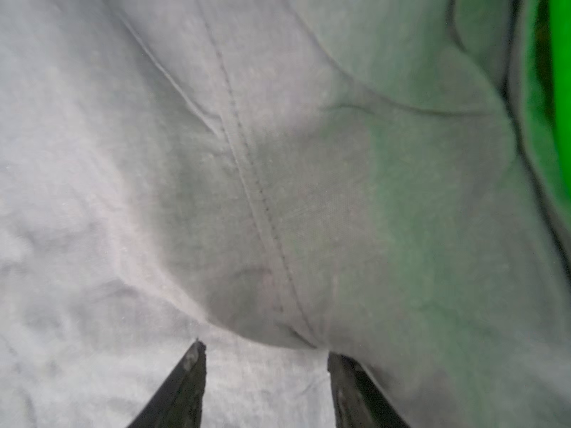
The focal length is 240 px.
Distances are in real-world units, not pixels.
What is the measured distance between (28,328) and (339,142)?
0.201 metres

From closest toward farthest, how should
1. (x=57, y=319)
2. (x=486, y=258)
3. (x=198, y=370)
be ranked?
(x=198, y=370) < (x=486, y=258) < (x=57, y=319)

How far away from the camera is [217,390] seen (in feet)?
0.395

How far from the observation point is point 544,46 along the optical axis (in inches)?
3.36

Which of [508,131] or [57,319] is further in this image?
[57,319]

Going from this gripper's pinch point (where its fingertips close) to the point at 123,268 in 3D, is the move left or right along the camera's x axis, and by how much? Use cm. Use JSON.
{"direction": "left", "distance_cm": 7.5}

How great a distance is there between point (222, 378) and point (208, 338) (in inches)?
0.79

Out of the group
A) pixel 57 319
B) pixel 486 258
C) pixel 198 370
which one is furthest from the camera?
pixel 57 319

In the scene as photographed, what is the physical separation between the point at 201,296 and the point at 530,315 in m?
0.134

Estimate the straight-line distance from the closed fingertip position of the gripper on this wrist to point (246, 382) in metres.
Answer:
0.039

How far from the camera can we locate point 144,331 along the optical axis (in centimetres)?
12.2

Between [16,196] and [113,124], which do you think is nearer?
[113,124]

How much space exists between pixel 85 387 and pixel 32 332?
4.6 cm

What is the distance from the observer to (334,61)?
90mm

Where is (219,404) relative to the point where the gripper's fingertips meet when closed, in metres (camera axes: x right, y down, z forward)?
(-0.025, 0.041, 0.027)

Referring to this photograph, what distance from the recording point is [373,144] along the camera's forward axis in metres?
0.097

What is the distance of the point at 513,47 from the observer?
0.088 meters

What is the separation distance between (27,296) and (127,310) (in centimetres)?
6.9

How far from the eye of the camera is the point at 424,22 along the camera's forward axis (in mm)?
88

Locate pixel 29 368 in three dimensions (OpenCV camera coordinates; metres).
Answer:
(-0.157, 0.089, 0.133)

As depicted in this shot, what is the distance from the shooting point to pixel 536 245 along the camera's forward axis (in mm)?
95

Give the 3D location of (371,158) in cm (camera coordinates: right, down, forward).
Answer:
(3.3, -2.0, 9.8)

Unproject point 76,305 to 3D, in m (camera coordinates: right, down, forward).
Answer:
(-0.117, 0.048, 0.124)

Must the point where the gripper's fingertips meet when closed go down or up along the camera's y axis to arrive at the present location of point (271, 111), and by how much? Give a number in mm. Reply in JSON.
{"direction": "up", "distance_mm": 88}

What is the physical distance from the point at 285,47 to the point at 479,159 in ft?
0.267

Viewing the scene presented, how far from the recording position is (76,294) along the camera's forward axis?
0.124 metres
